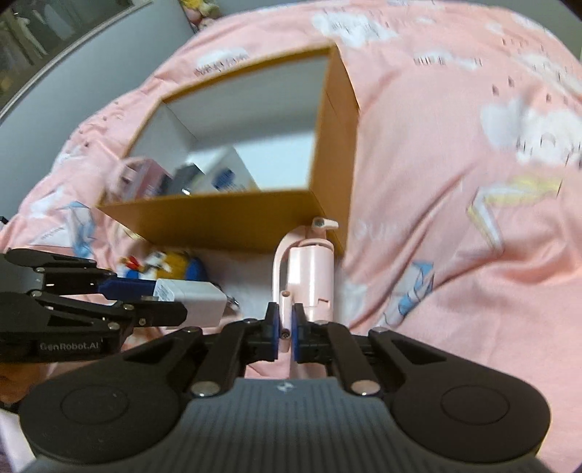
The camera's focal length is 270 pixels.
> Does the surface at (288, 58) appear deeper in the image than the pink folding gadget at (309, 277)? Return JSON.
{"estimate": true}
> Check which of the surface at (164, 135) and the surface at (449, 40) is farther from the camera. Return JSON.
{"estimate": "surface at (449, 40)"}
> Tell me the distance between the surface at (416, 300) and the pink folding gadget at (309, 277). In cm, please. Return JSON.
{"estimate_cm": 8.0}
> Say which is more distant from the camera: the surface at (94, 74) or the surface at (139, 101). Return JSON.
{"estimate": "surface at (94, 74)"}
